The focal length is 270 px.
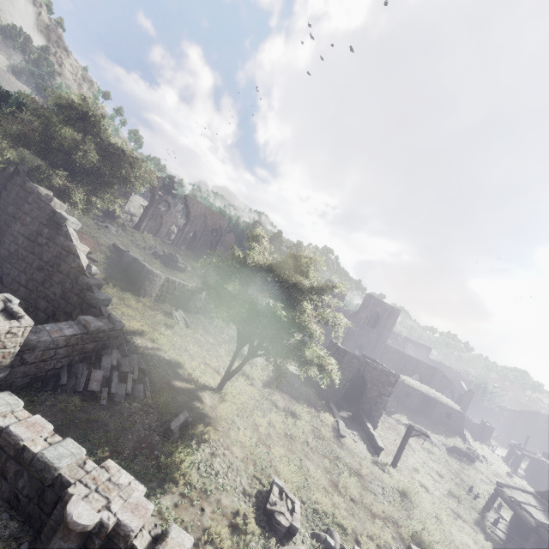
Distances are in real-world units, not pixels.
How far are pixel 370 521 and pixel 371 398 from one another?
1196 cm

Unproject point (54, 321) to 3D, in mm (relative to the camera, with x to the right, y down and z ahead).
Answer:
(-9807, 2084, 12234)

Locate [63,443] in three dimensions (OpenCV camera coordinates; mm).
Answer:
(-5283, 4229, 6887)

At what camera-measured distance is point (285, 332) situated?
13812 mm

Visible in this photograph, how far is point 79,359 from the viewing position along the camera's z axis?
11.0 metres

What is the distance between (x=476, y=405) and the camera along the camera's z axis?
75.6 metres

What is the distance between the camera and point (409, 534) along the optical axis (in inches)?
522

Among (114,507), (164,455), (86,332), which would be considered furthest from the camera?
(86,332)

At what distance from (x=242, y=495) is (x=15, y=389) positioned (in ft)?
28.3

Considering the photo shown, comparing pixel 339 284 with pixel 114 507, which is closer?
pixel 114 507

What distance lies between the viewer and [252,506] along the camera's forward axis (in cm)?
1007

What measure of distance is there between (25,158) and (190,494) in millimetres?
17194

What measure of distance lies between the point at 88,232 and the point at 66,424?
24777 millimetres

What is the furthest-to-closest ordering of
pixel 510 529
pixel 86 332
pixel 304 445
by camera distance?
pixel 510 529 > pixel 304 445 > pixel 86 332

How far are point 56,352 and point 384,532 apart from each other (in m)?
16.2

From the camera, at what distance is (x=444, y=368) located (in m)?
64.8

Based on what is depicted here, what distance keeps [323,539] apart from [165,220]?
155ft

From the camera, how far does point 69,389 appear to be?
33.7ft

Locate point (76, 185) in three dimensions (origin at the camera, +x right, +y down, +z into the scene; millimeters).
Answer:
(-11373, -5107, 15789)

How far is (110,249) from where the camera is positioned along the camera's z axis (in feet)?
90.7

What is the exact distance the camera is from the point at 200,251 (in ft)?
182

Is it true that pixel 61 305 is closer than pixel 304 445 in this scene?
Yes

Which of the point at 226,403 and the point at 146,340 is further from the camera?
the point at 146,340
